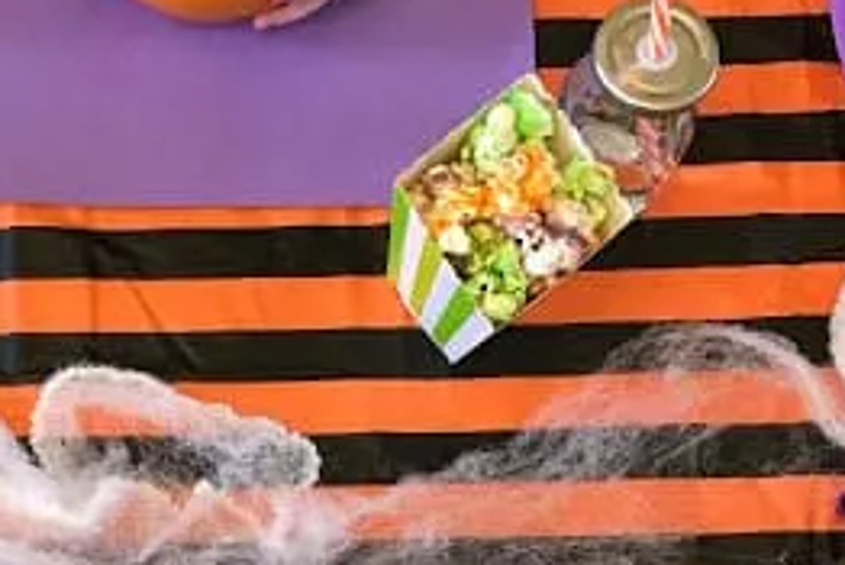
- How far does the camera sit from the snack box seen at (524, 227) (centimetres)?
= 159.9
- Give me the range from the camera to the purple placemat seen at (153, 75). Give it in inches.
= 68.4
